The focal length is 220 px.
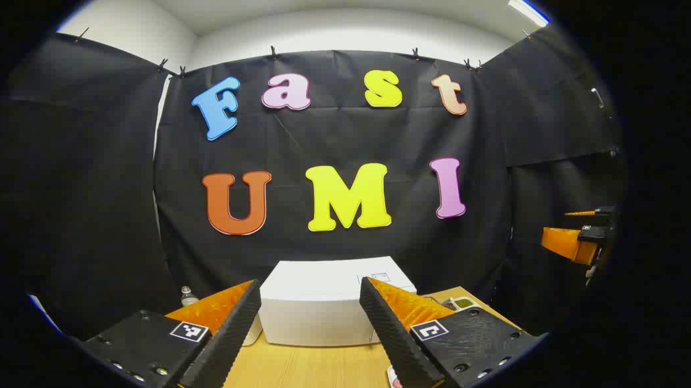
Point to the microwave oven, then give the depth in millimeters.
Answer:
(323,305), 428 millimeters

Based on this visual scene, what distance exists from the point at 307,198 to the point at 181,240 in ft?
1.989

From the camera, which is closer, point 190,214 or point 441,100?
point 190,214

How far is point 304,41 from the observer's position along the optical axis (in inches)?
32.65

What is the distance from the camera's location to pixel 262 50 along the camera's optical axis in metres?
0.798

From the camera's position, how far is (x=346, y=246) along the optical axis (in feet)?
2.761

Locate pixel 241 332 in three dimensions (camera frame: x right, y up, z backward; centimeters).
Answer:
(-5.4, -9.1, -8.5)

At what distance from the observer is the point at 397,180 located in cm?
87.0

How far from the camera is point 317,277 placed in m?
0.542

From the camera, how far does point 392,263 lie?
2.056 ft

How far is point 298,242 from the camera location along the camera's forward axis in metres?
0.808

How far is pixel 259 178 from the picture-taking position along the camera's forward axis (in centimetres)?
78.4

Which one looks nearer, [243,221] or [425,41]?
[243,221]

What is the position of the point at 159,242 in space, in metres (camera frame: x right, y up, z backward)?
(-0.782, -0.255, -0.624)

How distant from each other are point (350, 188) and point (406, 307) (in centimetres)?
75.7

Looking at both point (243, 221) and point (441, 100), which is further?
point (441, 100)

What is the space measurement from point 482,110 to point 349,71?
751 mm

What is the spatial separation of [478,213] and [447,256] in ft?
0.889
